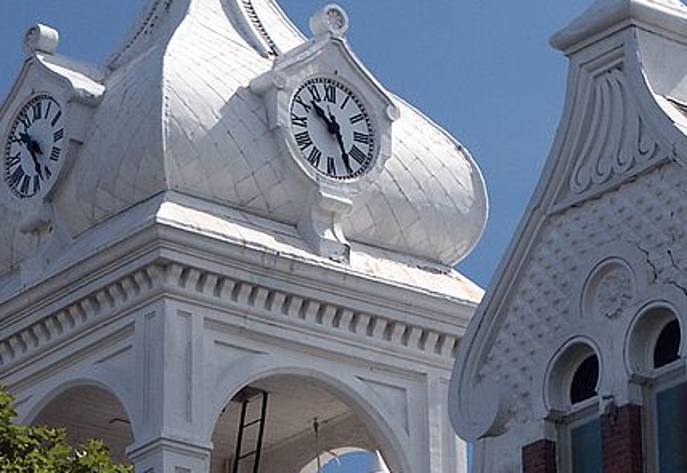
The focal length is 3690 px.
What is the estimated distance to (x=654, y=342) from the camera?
37131 mm

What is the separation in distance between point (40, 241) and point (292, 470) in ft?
21.2

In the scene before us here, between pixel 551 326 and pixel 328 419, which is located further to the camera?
pixel 328 419

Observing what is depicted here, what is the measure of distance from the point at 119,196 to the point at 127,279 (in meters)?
1.56

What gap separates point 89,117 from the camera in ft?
194

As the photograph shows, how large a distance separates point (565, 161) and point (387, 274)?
20.3m

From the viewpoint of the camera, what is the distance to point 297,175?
193 feet

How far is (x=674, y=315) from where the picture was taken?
121ft

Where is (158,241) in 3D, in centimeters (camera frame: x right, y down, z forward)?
(-284, 7, 5646)

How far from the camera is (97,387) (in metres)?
58.2

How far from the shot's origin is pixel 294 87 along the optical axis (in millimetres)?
59580

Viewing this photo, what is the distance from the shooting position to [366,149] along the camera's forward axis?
60.2 metres

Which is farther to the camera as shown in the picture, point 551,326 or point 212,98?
point 212,98

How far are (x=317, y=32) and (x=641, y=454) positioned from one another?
24.5m

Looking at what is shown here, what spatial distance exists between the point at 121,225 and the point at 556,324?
65.8 ft

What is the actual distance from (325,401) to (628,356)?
2480cm

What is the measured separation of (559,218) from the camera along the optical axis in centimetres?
3897

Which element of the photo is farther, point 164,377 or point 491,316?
point 164,377

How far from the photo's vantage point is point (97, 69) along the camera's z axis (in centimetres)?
6070

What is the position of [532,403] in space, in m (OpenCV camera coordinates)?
(1.95, 1.73, 38.26)

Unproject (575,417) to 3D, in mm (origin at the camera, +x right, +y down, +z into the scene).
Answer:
(2371, 1853, 37799)
